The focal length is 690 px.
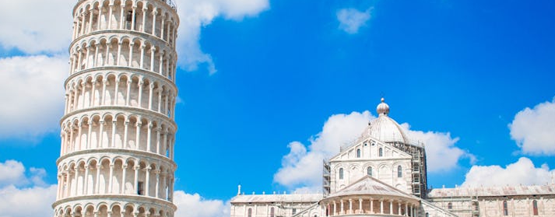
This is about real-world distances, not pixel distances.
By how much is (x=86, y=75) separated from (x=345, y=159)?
1330 inches

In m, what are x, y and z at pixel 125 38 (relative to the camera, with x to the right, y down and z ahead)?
(-10.77, -4.97, 48.81)

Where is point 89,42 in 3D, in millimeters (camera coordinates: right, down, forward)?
(-13395, -4721, 49132)

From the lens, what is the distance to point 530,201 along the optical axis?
76045 millimetres

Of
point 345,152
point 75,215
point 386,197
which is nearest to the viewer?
point 75,215

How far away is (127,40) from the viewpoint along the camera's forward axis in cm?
4884

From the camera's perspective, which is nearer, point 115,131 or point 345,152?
point 115,131

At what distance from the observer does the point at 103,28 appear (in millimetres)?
49952

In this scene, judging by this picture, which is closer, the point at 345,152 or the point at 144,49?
the point at 144,49

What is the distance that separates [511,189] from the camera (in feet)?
255

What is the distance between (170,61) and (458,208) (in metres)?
38.0

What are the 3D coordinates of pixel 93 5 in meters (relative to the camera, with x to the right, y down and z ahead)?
(-13.52, -7.58, 50.44)

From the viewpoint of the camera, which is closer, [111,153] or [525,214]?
[111,153]

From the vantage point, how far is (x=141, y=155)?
1814 inches

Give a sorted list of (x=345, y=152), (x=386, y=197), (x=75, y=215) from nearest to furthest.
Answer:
(x=75, y=215), (x=386, y=197), (x=345, y=152)

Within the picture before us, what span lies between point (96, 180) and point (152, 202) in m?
3.95

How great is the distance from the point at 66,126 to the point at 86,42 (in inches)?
245

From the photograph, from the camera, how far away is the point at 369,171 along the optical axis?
239ft

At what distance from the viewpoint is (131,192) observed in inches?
1780

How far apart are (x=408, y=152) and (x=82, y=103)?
40.8 metres

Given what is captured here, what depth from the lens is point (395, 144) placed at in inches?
3087

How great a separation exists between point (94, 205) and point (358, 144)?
119ft

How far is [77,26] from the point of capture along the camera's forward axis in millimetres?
51590
